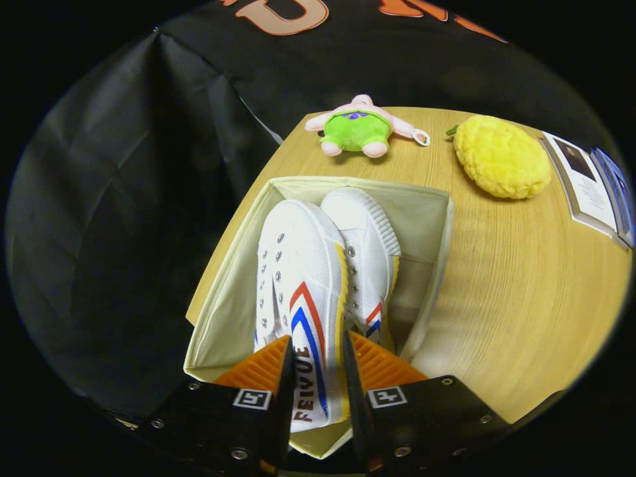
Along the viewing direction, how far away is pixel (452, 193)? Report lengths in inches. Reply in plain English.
Pixel (452, 193) has a depth from the camera of 13.7 inches.

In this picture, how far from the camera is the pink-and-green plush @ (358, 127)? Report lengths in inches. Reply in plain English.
The z-distance from the camera to the pink-and-green plush @ (358, 127) is 15.7 inches.

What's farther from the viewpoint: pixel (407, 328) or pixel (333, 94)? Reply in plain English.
Of pixel (407, 328) and pixel (333, 94), the camera is farther from pixel (333, 94).

